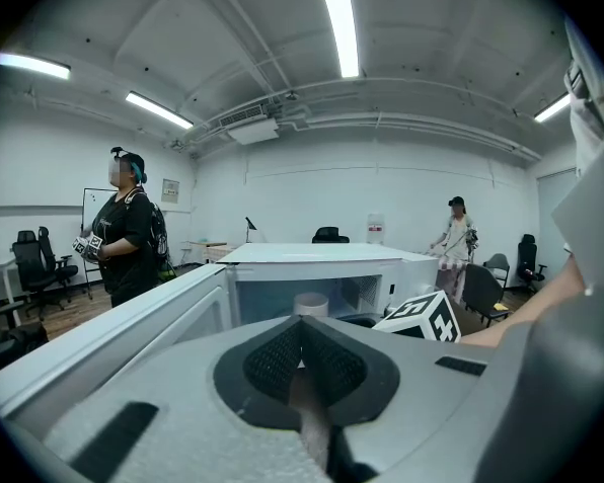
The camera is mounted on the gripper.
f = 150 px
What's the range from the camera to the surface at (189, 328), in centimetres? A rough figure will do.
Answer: 12
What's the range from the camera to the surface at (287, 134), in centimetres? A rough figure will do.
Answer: 271
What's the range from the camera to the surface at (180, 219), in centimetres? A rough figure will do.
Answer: 318
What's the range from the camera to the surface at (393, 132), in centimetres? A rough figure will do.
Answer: 216
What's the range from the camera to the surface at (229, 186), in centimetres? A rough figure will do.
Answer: 314
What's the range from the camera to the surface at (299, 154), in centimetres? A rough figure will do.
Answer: 267
